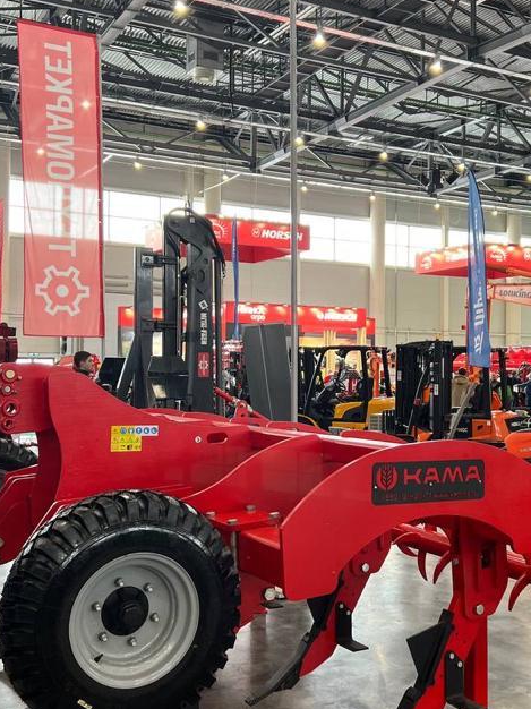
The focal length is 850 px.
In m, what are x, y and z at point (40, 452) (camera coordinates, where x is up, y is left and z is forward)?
(-0.43, 0.98, 3.74)

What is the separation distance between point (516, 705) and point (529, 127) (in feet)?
73.3

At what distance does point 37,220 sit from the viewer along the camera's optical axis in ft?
26.9

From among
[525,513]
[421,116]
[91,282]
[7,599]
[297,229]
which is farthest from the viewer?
[421,116]

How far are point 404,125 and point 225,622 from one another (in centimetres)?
2268

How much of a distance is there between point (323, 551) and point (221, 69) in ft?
51.2

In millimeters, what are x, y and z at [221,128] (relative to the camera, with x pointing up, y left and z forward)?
(6567, 1270, 24674)

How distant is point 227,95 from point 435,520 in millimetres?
18764

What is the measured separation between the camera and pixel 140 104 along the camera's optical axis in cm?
1976

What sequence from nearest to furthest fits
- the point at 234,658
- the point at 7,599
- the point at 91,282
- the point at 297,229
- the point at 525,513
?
the point at 7,599 → the point at 525,513 → the point at 234,658 → the point at 297,229 → the point at 91,282

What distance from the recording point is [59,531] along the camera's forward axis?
2.75 metres

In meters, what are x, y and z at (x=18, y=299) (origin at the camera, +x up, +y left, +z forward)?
(1.62, 7.25, 25.37)

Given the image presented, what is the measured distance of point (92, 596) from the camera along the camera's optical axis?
2.79 m

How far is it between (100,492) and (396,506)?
1157 millimetres

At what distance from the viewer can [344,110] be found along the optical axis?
20.5 meters

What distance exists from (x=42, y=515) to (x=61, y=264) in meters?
4.67

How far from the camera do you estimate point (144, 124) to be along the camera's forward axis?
25.0 meters

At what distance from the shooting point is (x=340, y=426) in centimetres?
1389

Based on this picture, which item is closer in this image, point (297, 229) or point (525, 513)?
point (525, 513)

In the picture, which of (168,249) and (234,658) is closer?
(234,658)

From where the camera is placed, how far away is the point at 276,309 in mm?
23642

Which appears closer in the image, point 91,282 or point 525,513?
point 525,513

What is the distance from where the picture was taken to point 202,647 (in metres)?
2.84
